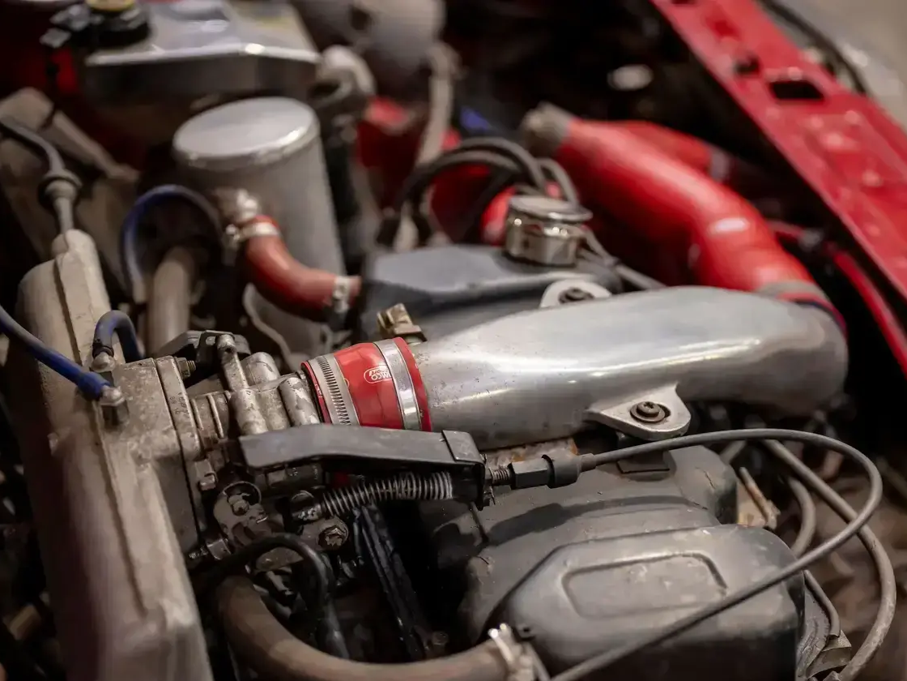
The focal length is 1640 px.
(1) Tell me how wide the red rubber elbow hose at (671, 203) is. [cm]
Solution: To fit around the red rubber elbow hose at (671, 203), the fingers should spread 5.8 cm.
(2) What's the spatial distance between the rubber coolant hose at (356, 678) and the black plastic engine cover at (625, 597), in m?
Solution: distance from the rubber coolant hose at (356, 678) to the black plastic engine cover at (625, 597) is roughly 0.133 m
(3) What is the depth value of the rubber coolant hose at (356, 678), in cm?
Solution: The rubber coolant hose at (356, 678) appears at a camera distance of 72.9 cm.
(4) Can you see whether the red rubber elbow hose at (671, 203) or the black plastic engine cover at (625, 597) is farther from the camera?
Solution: Between the red rubber elbow hose at (671, 203) and the black plastic engine cover at (625, 597), the greater distance from the camera belongs to the red rubber elbow hose.
